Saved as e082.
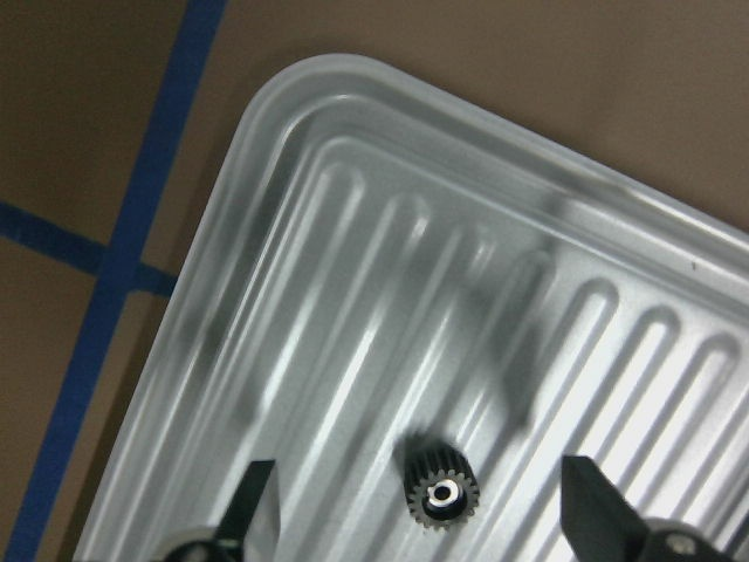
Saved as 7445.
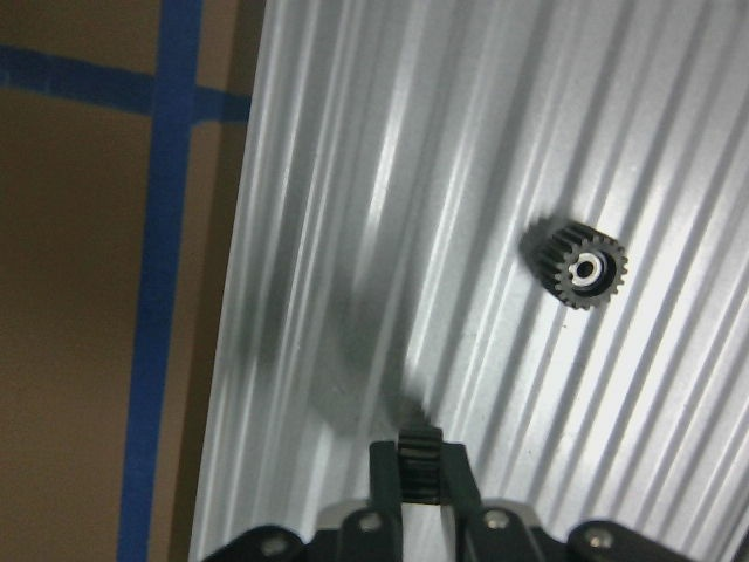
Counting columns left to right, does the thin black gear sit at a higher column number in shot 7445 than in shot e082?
yes
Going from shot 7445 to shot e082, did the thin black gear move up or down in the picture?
down
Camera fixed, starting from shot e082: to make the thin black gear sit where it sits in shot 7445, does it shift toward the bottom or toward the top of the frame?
toward the top
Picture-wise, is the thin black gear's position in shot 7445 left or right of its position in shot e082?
right
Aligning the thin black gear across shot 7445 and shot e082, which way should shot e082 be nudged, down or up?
up
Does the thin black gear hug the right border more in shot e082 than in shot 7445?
no
